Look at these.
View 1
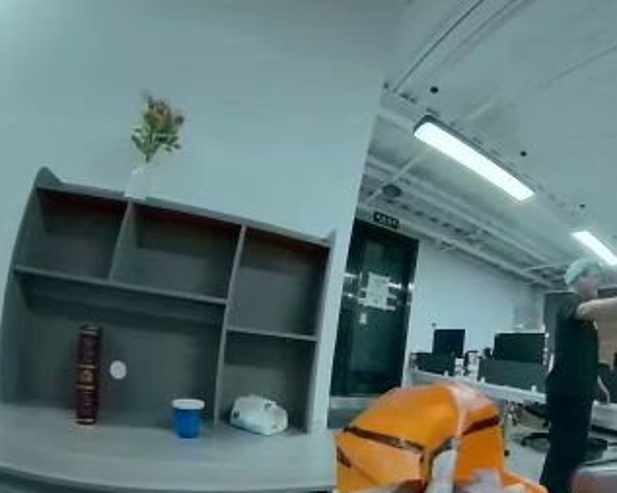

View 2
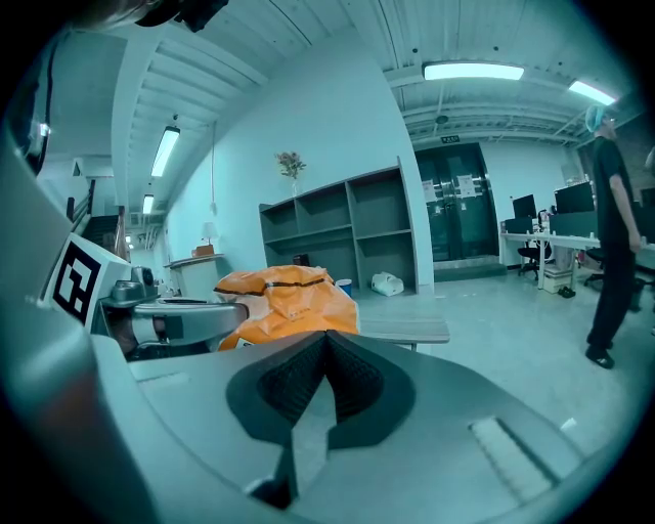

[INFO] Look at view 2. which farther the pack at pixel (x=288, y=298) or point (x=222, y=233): Point (x=222, y=233).
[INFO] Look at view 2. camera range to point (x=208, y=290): 114 cm.
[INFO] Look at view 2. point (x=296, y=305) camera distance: 14 cm.
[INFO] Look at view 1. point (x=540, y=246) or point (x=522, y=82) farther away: Point (x=540, y=246).
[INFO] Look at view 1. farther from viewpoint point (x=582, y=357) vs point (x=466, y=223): Point (x=466, y=223).
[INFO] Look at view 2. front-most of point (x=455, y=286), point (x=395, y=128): Point (x=395, y=128).
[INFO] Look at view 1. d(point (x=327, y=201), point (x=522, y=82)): 182 cm.
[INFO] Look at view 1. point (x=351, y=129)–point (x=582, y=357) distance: 155 cm.
